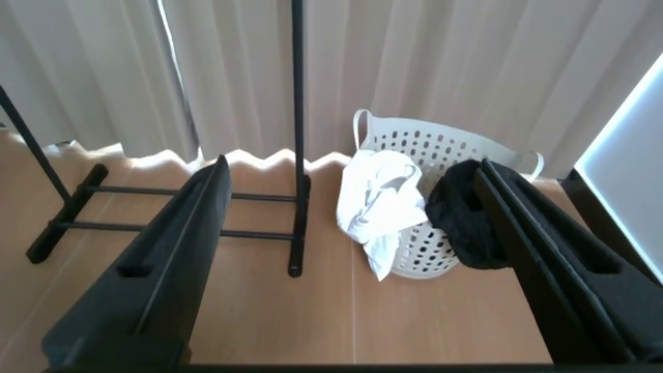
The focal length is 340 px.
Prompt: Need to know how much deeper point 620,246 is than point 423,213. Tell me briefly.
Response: It's 32.2 cm farther away.

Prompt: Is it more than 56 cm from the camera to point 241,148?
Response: yes

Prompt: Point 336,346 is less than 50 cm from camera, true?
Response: no

